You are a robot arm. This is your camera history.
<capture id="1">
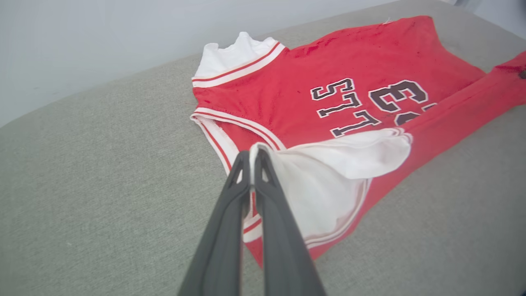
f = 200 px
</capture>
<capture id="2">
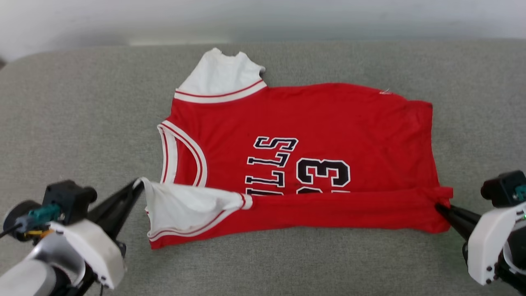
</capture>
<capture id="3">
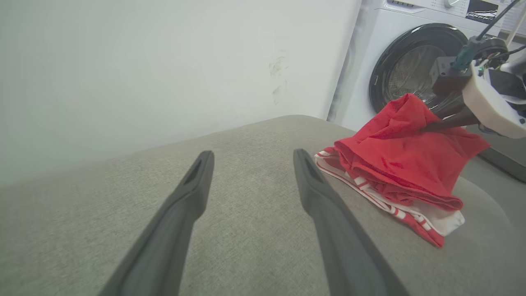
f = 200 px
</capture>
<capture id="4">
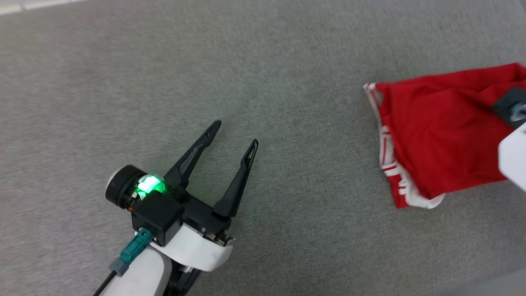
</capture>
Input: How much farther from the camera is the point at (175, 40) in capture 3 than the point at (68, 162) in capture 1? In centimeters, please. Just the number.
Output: 22.0
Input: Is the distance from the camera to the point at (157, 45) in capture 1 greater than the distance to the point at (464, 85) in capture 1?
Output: Yep
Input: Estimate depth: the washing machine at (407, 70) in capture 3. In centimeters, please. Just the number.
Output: 92.4
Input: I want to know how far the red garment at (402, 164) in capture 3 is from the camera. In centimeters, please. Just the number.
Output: 27.8
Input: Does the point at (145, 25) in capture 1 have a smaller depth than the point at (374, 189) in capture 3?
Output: Nope
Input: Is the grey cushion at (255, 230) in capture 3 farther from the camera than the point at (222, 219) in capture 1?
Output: Yep
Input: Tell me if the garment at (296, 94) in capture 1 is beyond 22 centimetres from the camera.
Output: Yep
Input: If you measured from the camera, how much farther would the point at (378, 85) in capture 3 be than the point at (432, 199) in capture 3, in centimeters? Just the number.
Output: 69.9
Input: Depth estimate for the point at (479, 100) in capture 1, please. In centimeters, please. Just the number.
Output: 23.2
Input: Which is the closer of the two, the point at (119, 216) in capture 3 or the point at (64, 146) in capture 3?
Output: point at (119, 216) in capture 3
